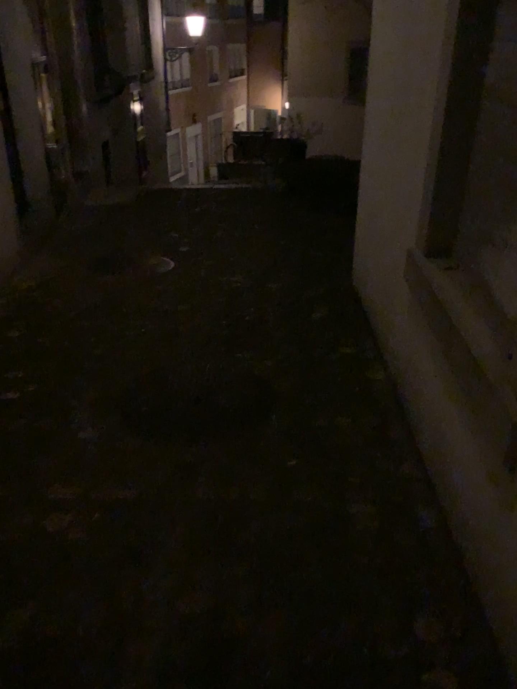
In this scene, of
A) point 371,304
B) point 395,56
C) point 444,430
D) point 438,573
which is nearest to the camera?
point 438,573

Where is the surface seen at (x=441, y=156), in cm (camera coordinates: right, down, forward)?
(66, -65, 204)

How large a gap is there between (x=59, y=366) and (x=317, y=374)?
51.4 inches

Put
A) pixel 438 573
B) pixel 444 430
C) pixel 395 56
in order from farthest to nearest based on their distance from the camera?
pixel 395 56
pixel 444 430
pixel 438 573

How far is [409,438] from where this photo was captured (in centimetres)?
230

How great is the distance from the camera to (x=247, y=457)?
7.32 ft

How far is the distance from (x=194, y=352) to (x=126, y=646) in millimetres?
1747

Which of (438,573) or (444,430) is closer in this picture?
(438,573)

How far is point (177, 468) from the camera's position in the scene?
2172 mm

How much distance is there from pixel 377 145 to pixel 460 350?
5.72ft

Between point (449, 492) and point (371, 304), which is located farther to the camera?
point (371, 304)

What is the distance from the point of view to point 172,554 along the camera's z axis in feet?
5.77

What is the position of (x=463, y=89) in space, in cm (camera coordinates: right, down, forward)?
(69, -84, 192)

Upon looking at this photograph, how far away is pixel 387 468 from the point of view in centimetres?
215

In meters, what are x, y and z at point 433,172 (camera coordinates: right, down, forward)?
(0.64, -0.60, 2.08)

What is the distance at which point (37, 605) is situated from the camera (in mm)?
1577

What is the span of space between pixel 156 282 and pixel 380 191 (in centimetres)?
182

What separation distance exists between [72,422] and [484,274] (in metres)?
1.74

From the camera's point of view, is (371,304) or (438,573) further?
(371,304)

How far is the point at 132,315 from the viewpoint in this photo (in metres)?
3.53

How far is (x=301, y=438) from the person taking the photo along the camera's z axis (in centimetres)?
235

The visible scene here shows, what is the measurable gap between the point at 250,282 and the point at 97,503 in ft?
8.08

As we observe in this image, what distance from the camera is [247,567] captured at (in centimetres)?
170
